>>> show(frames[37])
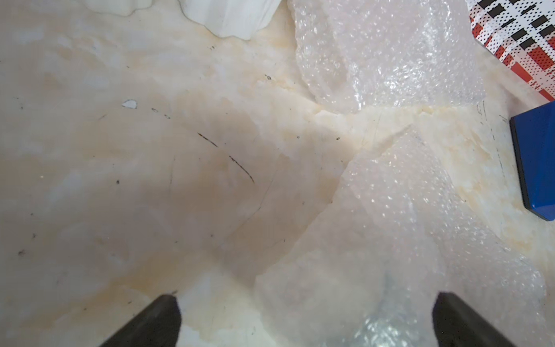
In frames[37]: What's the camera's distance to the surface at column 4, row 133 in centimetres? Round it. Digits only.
14
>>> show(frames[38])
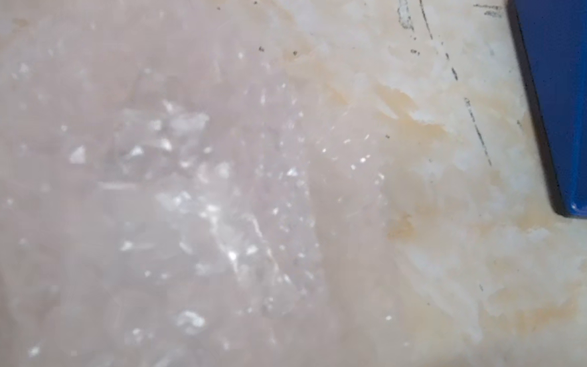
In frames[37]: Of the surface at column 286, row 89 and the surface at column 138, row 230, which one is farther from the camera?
surface at column 286, row 89
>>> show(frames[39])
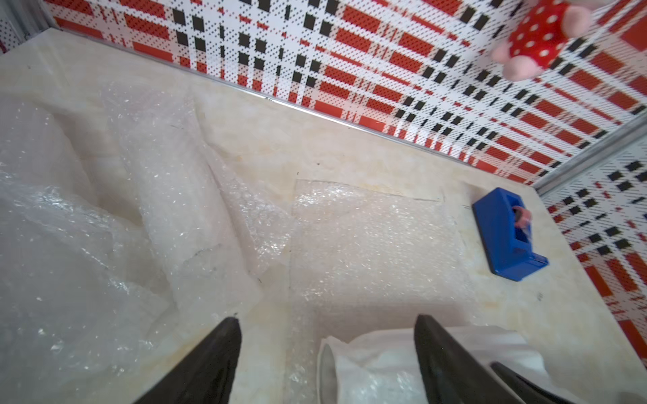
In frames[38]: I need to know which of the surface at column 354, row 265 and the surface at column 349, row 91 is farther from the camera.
surface at column 349, row 91
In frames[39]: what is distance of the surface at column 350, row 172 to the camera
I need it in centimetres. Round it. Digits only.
43
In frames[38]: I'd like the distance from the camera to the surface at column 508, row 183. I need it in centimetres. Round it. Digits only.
28
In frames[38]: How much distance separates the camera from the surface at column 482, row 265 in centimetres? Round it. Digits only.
25
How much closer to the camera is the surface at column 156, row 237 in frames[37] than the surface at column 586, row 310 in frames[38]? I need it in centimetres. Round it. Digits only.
11
